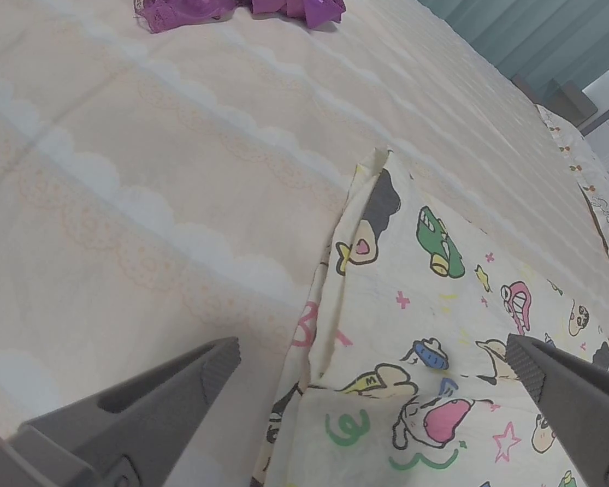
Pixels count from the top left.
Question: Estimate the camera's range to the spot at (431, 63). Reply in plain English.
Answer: The distance from the camera to the spot at (431, 63) is 383 millimeters.

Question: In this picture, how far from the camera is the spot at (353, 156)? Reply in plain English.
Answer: Seen from the camera, the spot at (353, 156) lies at a depth of 182 millimeters.

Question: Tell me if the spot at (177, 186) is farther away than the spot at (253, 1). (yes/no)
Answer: No

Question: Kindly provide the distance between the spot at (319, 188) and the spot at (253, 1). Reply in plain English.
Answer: The Euclidean distance from the spot at (319, 188) to the spot at (253, 1) measures 194 millimeters.

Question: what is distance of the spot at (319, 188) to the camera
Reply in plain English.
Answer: The range from the camera to the spot at (319, 188) is 157 millimeters.

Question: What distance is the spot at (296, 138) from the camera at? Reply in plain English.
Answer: Along the camera's viewing axis, the spot at (296, 138) is 168 millimeters out.

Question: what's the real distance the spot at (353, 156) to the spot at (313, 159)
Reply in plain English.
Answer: The distance of the spot at (353, 156) from the spot at (313, 159) is about 33 millimeters.

